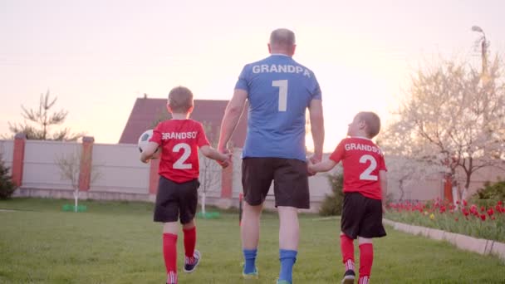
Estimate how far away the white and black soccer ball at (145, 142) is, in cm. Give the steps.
Endpoints: (151, 129), (140, 152)
True size ~ 26.6 cm
Size in pixels = sqrt((151 - 140)**2 + (152 - 129)**2) = 25 px
Focal length ~ 620 px
Distance = focal length * true size / size in pixels = 620 * 26.6 / 25 = 659.7 cm
